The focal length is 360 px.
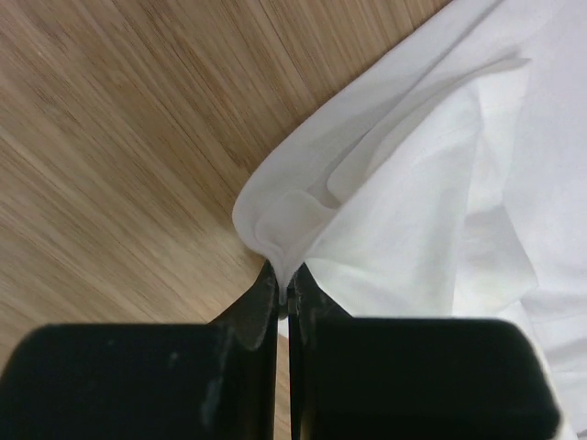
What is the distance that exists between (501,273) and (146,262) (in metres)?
0.189

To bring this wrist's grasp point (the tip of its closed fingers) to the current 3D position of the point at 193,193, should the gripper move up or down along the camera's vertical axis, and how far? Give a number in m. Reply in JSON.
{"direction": "up", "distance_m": 0.030}

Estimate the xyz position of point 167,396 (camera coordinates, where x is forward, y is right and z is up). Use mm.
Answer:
(30, -11, -15)

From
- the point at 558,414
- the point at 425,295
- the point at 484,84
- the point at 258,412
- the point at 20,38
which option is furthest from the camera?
the point at 425,295

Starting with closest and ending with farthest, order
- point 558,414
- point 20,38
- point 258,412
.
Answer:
point 558,414
point 258,412
point 20,38

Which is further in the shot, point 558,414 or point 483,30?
point 483,30

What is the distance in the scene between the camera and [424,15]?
14.1 cm

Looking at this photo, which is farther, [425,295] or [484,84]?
[425,295]

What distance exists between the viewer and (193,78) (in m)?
0.128

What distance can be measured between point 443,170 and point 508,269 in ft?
0.276

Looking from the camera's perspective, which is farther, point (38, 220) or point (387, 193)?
point (387, 193)

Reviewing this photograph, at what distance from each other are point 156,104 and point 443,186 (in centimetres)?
13.0

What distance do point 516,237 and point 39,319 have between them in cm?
24.3

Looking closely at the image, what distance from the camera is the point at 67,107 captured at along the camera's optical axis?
0.121 m

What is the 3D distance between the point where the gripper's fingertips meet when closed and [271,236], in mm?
17

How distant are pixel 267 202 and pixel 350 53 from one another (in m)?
0.068

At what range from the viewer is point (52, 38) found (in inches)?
4.39

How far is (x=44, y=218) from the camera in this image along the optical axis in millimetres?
134

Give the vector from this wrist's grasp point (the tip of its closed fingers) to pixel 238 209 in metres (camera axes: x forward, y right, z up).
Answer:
(0.004, -0.021, 0.024)

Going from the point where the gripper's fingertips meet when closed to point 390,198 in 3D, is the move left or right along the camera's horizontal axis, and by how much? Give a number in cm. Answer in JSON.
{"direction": "right", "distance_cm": 4.7}

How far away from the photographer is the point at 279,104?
14.0cm

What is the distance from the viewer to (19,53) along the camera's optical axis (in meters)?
0.111

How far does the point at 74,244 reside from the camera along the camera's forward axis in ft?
0.464

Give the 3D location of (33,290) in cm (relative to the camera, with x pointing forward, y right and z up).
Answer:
(14.5, -10.6, -2.8)

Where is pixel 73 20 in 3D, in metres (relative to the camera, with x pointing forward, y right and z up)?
(0.111, -0.069, 0.063)

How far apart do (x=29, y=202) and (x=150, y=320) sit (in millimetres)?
71

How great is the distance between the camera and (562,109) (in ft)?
0.580
